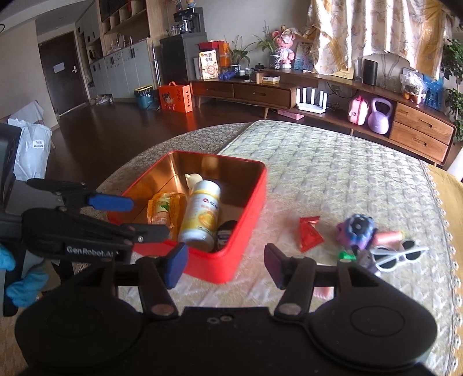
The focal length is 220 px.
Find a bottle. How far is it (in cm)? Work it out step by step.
Location: (201, 215)
Edge pixels: (185, 211), (218, 218)
Apparent size = √((218 − 185)² + (218 − 211)²) = 34 px
Actual size ≈ 4.3 cm
Distance from the camera = focal length × actual size / apparent size = 220 × 4.3 / 34 = 27.8 cm
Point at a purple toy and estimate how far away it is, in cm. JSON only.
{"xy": [357, 231], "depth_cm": 23.4}
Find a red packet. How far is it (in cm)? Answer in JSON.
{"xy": [310, 234], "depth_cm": 27.3}
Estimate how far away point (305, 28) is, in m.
1.30
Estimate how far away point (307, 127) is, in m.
0.54
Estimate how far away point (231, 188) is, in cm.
37.3
